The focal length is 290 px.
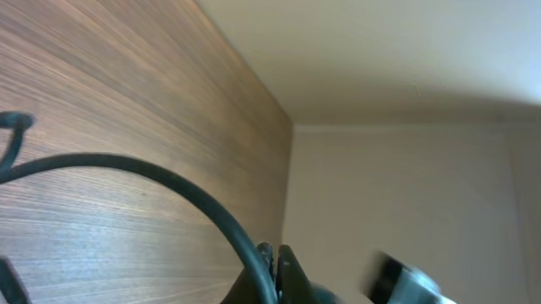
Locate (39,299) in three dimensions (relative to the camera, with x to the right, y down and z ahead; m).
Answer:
(-0.237, 0.152, 0.301)

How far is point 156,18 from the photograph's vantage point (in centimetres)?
44.6

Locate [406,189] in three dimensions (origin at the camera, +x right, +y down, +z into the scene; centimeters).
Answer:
(40.7, 11.2, 86.0)

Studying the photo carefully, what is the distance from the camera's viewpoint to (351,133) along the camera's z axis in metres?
0.970

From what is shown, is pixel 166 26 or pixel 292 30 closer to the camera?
pixel 166 26

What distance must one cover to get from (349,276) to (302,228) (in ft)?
0.657

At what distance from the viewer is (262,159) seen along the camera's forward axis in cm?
81.3

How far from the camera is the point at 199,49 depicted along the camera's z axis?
54.5 centimetres

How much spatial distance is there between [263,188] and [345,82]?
36.1cm

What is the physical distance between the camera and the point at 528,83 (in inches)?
26.11

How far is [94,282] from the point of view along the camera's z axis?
0.356 metres

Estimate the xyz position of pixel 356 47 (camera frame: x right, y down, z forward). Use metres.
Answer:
(0.182, -0.221, 0.611)

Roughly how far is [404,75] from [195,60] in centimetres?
48.4

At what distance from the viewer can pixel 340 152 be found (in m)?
0.965

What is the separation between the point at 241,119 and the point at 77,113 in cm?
39.5

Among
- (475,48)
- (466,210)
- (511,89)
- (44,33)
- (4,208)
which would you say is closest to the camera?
(4,208)

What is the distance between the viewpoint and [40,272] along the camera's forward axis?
30.1 centimetres

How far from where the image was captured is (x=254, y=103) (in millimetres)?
762

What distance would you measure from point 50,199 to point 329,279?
2.511 feet

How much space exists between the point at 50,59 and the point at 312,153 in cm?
79.8

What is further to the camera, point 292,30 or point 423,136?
point 423,136

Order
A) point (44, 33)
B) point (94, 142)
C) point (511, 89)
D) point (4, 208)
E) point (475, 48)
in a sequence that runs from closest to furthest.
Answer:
1. point (4, 208)
2. point (44, 33)
3. point (94, 142)
4. point (475, 48)
5. point (511, 89)

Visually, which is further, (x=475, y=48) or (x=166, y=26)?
(x=475, y=48)
